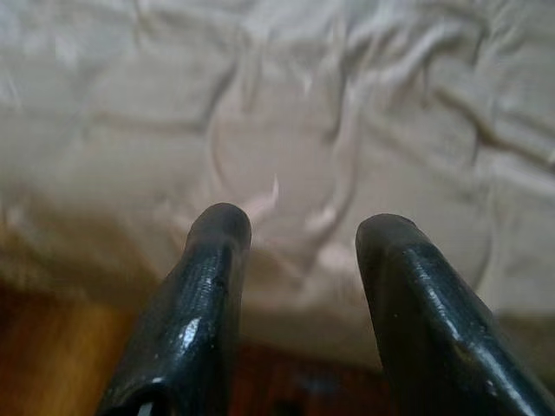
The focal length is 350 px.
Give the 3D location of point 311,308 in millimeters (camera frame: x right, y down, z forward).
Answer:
(25, 84, 297)

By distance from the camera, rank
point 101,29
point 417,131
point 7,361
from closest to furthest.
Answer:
point 417,131 < point 101,29 < point 7,361

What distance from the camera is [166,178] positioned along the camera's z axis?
12.76 inches

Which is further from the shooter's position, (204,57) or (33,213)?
(204,57)

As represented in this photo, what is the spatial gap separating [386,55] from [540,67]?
0.573 ft

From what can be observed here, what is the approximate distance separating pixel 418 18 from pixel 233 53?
0.742 ft

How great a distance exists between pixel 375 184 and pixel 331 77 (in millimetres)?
134

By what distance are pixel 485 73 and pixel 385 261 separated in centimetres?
40.1

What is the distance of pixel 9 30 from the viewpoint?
39.4 centimetres

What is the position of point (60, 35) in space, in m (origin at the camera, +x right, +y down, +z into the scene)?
(-0.255, -0.202, 0.395)

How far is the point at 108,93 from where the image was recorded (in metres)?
0.364

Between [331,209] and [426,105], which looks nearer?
[331,209]

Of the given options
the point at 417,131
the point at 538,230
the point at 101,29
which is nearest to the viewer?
the point at 538,230

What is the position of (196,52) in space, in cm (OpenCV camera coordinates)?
(-9.6, -17.8, 39.0)

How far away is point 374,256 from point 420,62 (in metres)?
0.362

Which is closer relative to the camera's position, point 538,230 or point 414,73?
point 538,230

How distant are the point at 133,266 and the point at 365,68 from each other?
1.030 feet

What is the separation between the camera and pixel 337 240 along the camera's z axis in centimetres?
30.3

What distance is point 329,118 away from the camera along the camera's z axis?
35.3 cm

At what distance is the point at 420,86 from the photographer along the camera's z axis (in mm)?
370

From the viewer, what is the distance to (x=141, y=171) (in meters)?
0.327

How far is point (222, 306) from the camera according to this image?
0.061 metres

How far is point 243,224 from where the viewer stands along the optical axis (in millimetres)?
94
